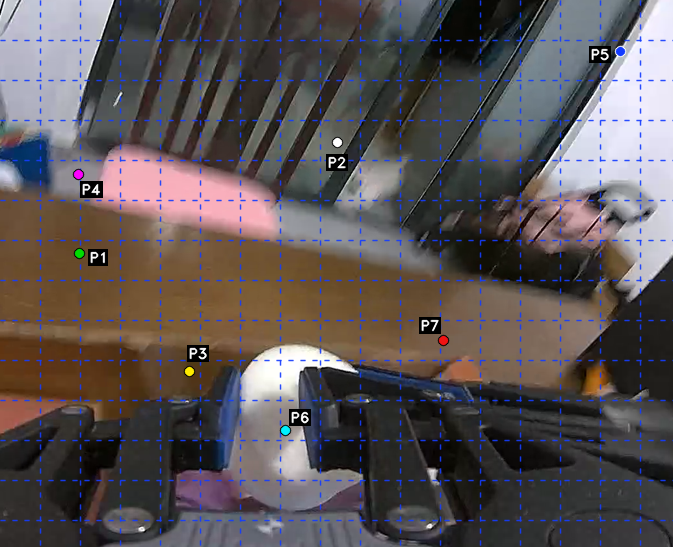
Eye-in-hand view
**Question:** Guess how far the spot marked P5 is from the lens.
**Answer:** It's 215.5 cm away.

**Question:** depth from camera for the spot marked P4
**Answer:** The camera is 148.1 cm from the spot marked P4.

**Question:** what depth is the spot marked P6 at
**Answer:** That's 15.8 cm.

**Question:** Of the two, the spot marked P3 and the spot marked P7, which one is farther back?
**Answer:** The spot marked P7 is the farther one.

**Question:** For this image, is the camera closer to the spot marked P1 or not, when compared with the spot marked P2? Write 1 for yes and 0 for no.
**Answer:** 1

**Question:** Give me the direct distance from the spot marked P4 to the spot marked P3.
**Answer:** About 157.0 cm apart.

